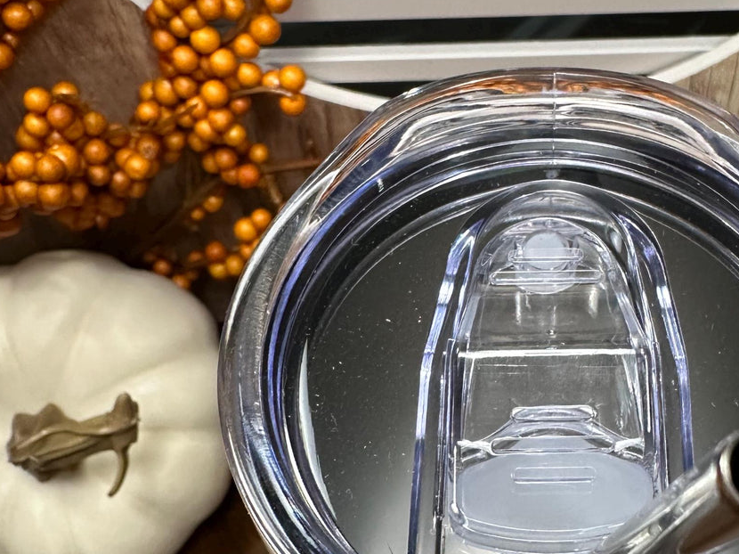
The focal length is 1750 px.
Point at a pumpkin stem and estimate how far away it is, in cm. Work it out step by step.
Pixel: (73, 439)
Edges: (7, 448), (137, 431)
Size in pixels = √((137 − 7)² + (448 − 431)²) = 131 px
True size ≈ 2.1 cm
Distance = focal length × true size / size in pixels = 1750 × 2.1 / 131 = 28.1 cm
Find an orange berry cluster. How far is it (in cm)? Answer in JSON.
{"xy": [223, 55], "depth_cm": 27.3}
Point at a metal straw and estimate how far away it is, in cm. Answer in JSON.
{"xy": [674, 530], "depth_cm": 19.1}
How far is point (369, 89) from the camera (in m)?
0.295
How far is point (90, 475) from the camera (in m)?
0.288
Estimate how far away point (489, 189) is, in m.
0.255
